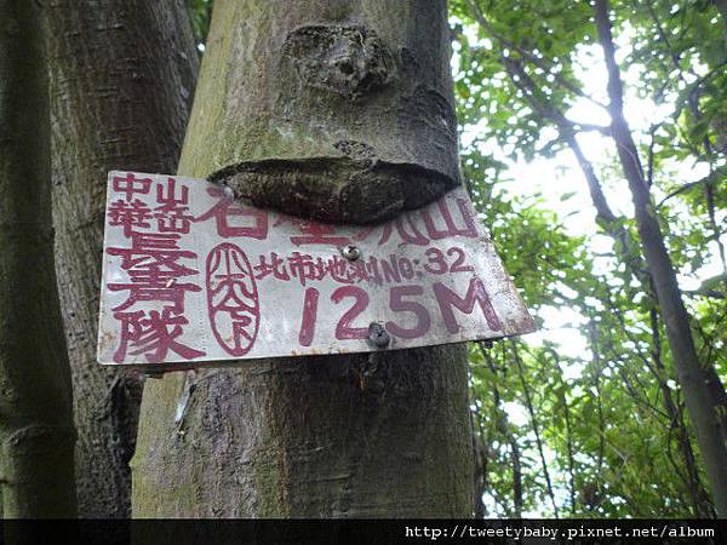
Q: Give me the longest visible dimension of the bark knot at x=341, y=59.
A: 8.3 centimeters
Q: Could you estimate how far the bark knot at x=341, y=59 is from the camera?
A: 77.2 centimeters
